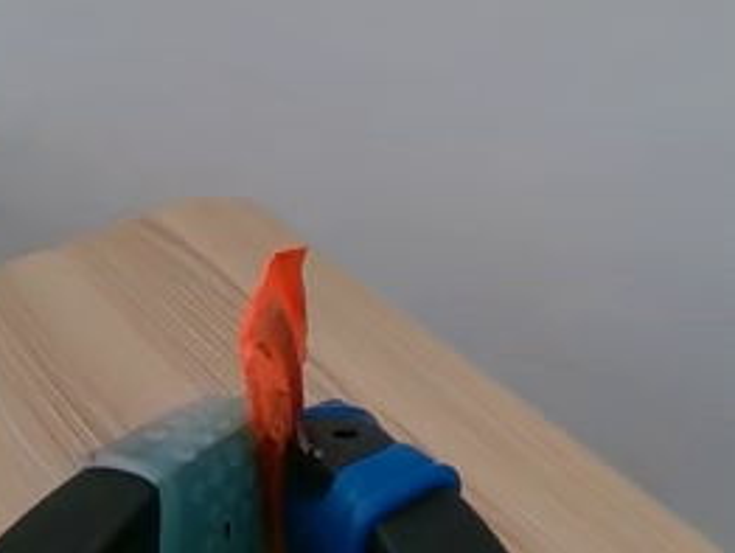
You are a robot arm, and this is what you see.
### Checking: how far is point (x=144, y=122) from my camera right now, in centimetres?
107.0

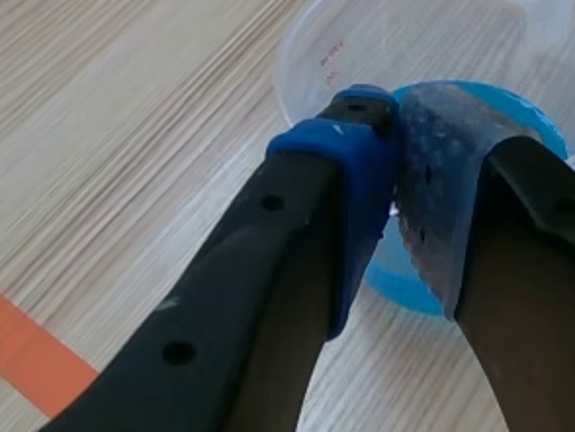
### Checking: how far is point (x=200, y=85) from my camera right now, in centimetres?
33.1

